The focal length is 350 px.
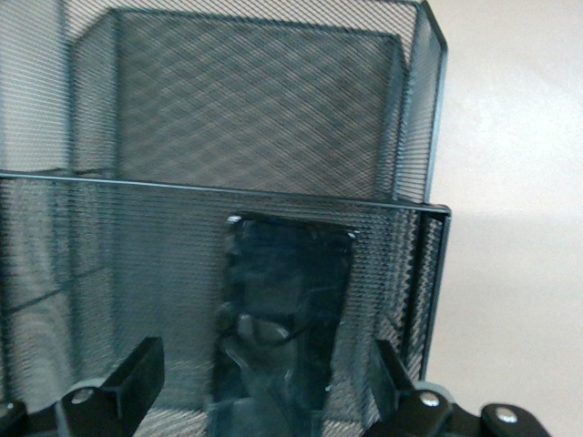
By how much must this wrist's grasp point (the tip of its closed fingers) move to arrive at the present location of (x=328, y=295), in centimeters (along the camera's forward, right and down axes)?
(3.1, 3.0, -1.8)

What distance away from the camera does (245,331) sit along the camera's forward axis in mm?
200

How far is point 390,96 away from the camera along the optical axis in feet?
1.010

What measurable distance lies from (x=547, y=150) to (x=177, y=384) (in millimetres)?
405

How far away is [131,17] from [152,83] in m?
0.054

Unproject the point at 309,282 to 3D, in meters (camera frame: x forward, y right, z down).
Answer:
(0.194, 0.008, 0.035)

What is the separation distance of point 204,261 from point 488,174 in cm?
27.2

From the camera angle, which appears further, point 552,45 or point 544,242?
point 544,242

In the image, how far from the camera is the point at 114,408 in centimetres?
10.8

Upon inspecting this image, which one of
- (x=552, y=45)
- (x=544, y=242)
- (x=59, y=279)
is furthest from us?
(x=544, y=242)

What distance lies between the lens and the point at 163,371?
0.151 m

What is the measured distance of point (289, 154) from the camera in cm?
31.7

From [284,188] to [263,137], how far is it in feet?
0.164

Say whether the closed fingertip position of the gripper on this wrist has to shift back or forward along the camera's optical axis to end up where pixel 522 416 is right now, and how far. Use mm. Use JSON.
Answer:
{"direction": "back", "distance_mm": 69}

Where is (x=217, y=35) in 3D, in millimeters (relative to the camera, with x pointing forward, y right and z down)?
(298, -65, -157)

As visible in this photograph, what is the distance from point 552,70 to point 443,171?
0.418 ft

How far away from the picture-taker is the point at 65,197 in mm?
241

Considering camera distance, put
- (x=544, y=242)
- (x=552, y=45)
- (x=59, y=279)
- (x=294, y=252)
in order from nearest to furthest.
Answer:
(x=294, y=252) → (x=59, y=279) → (x=552, y=45) → (x=544, y=242)

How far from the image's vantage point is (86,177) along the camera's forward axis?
17.5cm

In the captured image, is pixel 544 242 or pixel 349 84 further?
pixel 544 242

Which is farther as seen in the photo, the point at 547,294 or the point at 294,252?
the point at 547,294

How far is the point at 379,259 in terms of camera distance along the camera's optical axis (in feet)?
0.851

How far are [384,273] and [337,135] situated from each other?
132mm

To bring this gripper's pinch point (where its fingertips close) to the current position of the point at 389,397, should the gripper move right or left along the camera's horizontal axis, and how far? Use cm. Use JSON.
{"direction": "right", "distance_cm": 4.4}

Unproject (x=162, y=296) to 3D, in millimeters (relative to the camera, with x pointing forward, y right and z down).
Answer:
(326, -122, 71)

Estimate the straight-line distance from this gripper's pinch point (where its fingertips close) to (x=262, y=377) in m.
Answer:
0.052

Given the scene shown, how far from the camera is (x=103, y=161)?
0.988 feet
